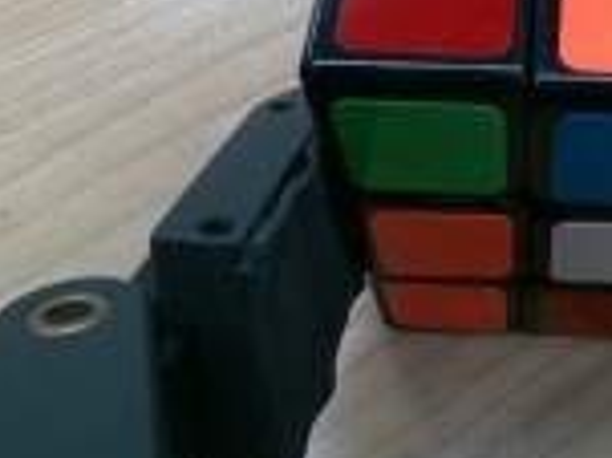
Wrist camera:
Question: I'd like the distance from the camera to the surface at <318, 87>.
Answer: ~6.7 centimetres

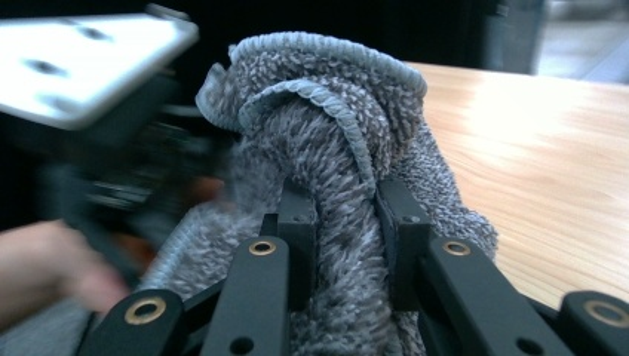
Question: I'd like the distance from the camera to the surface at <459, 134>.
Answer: ~40.3 centimetres

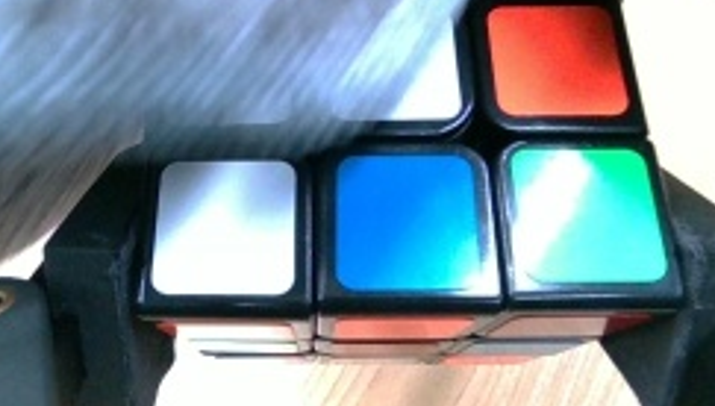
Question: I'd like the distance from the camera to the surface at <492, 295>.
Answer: ~7.3 centimetres

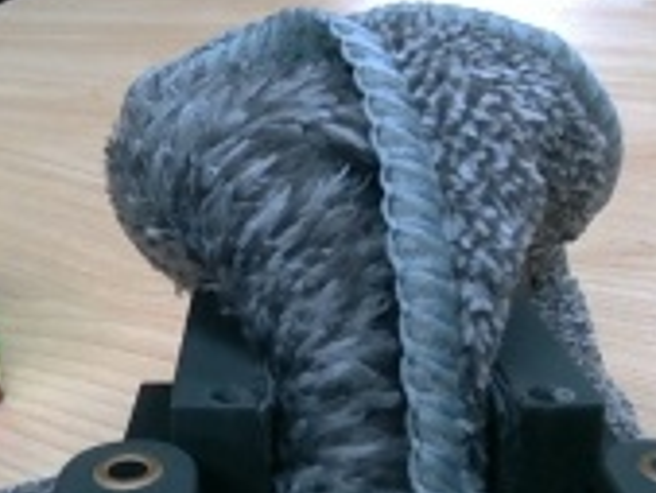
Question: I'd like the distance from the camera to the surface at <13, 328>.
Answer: ~29.3 centimetres

